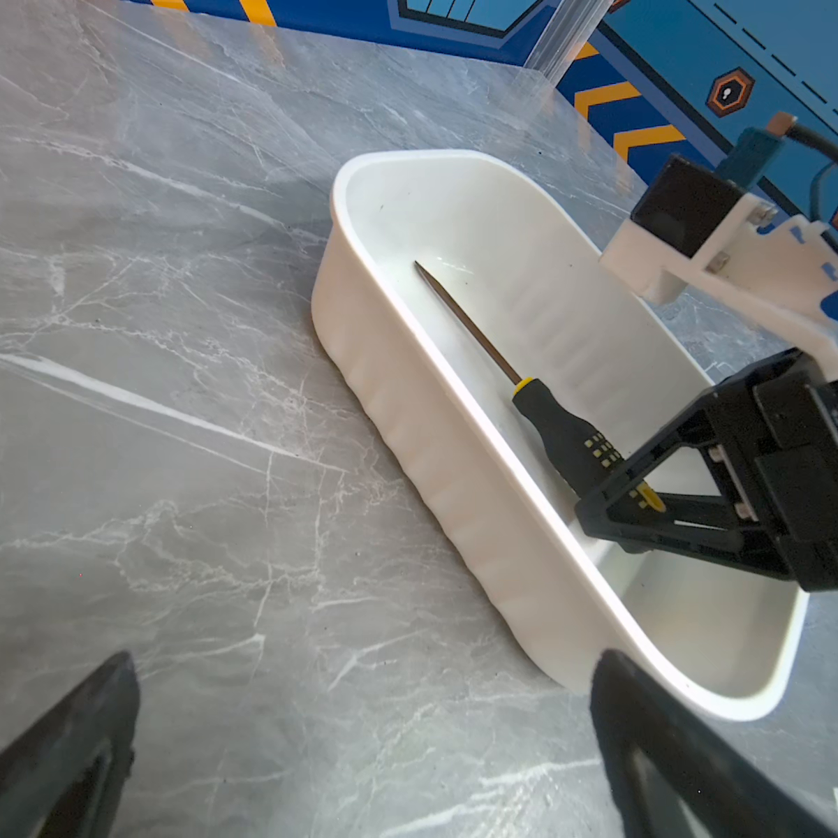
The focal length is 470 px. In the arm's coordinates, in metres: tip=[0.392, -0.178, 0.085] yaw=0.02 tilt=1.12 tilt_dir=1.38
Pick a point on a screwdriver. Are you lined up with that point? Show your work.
Screwdriver: pixel (578, 449)
Going straight down, the gripper lands at: (276, 715)
Gap right in the picture ≈ 0.137 m
Gap up in the picture ≈ 0.111 m
Picture right, in the arm's axes = (cos(yaw), sin(yaw)) = (cos(0.02), sin(0.02)) = (1.000, 0.020)
Picture up, in the arm's axes = (-sin(yaw), cos(yaw)) = (-0.020, 1.000)
Move = gap right · picture right + gap up · picture up = 0.137 · (1.000, 0.020) + 0.111 · (-0.020, 1.000) = (0.135, 0.114) m
Goal = tip + move = (0.392, -0.178) + (0.135, 0.114) = (0.527, -0.064) m
Length of the move = √(0.135² + 0.114²) = 0.177 m
Lined up (within 0.02 m)? 0.177 ≥ 0.02, so no
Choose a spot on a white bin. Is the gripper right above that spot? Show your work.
White bin: pixel (424, 388)
Going straight down, the gripper lands at: (276, 715)
Gap right in the picture ≈ 0.032 m
Gap up in the picture ≈ 0.097 m
Picture right, in the arm's axes = (cos(yaw), sin(yaw)) = (cos(0.02), sin(0.02)) = (1.000, 0.020)
Picture up, in the arm's axes = (-sin(yaw), cos(yaw)) = (-0.020, 1.000)
Move = gap right · picture right + gap up · picture up = 0.032 · (1.000, 0.020) + 0.097 · (-0.020, 1.000) = (0.030, 0.098) m
Goal = tip + move = (0.392, -0.178) + (0.030, 0.098) = (0.422, -0.080) m
Length of the move = √(0.030² + 0.098²) = 0.102 m
Lined up (within 0.02 m)? 0.102 ≥ 0.02, so no
